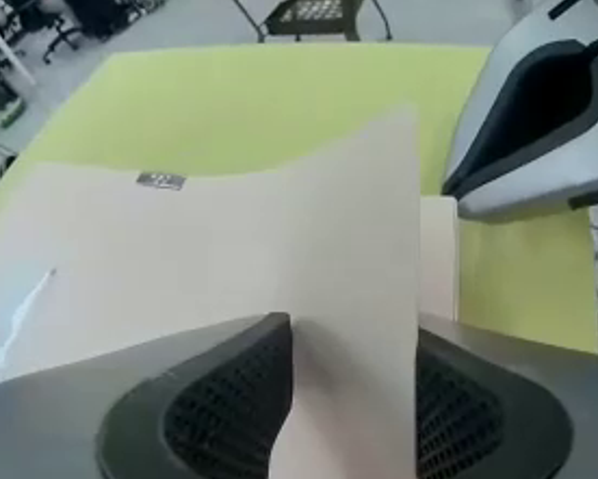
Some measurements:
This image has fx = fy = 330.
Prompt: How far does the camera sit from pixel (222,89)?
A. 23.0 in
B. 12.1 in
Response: B.

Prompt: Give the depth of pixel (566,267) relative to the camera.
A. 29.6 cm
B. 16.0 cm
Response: B.

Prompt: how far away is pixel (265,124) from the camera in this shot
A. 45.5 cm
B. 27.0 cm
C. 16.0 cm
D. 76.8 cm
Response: B.

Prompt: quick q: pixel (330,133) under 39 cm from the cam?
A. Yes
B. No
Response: A.

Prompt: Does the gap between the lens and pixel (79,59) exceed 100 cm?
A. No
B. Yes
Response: B.

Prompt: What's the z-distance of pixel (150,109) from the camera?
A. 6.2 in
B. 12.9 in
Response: B.

